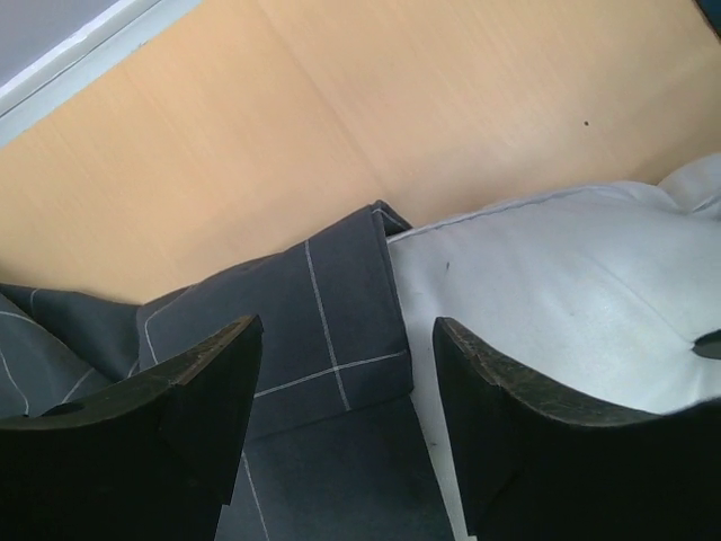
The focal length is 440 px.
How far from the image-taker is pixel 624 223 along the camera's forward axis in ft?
0.545

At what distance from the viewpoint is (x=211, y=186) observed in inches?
11.53

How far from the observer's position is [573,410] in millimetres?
71

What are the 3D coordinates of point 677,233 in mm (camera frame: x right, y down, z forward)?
(116, -16, 161)

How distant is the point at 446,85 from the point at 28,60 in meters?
0.274

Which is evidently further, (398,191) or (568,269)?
(398,191)

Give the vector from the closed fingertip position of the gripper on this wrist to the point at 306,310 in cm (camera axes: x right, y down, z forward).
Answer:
(-1.6, -0.3, 2.0)

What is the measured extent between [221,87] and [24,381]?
226mm

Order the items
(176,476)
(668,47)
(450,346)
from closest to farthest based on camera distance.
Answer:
(176,476), (450,346), (668,47)

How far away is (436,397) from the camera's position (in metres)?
0.157

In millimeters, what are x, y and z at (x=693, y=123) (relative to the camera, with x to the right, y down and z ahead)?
(217, -101, 287)

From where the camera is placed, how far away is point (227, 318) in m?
0.181

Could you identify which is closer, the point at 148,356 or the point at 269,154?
the point at 148,356

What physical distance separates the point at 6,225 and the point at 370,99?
25.9 cm

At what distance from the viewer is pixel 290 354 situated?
16.8 cm

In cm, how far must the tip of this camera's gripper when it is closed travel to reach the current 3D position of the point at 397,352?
2.3

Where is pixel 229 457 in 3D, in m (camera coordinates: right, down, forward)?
(-0.036, 0.048, 0.116)

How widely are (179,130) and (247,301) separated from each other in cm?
17.3

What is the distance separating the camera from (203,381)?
9.9 cm

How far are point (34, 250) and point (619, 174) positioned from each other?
39.5 cm

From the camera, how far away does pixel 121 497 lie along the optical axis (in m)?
0.067

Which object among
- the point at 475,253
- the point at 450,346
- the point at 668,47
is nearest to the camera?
the point at 450,346

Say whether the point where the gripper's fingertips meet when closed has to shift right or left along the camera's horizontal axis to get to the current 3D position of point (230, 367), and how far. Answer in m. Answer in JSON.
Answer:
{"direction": "left", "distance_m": 0.030}

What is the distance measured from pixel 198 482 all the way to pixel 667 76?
0.350 meters

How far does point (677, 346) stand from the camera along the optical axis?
156 millimetres

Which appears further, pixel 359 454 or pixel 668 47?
pixel 668 47

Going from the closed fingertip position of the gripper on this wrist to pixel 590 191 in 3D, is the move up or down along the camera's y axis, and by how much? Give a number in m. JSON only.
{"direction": "up", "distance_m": 0.053}
